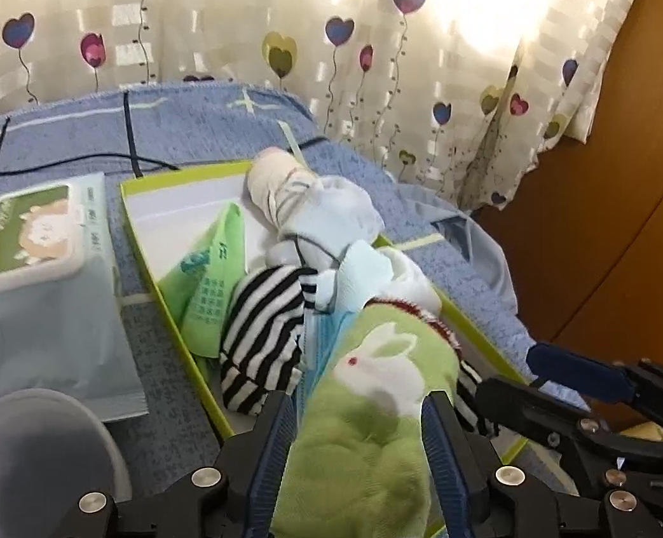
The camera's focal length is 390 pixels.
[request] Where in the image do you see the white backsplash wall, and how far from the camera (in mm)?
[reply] No white backsplash wall visible.
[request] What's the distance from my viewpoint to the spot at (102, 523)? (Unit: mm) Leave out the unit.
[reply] 55
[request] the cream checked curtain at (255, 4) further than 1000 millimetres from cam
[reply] No.
